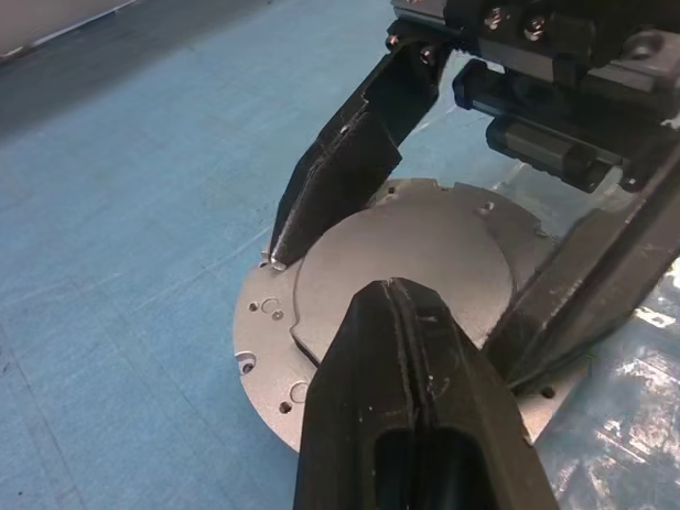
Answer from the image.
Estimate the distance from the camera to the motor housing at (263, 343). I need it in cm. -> around 11.4 cm
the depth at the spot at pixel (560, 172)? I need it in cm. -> around 11.2 cm
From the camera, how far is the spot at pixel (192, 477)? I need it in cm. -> around 13.0 cm
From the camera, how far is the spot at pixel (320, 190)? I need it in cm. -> around 12.1 cm
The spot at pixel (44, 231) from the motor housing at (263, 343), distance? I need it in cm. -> around 18.5 cm
